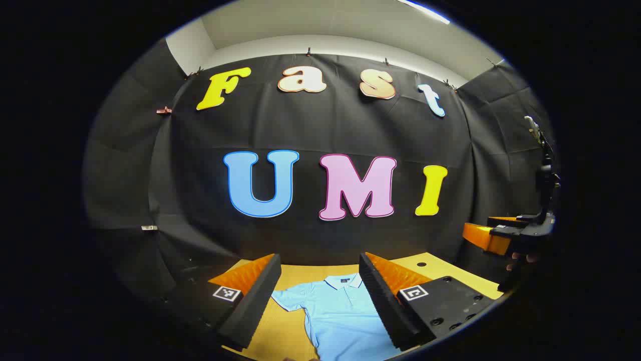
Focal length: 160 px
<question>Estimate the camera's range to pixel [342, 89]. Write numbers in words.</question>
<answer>Twenty-eight inches.</answer>
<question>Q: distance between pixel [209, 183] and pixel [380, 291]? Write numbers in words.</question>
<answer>Thirty-two inches.</answer>
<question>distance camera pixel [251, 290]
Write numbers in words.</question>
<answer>Three inches.</answer>
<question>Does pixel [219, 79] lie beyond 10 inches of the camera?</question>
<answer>Yep.</answer>
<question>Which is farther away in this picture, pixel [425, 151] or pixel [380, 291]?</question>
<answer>Pixel [425, 151].</answer>
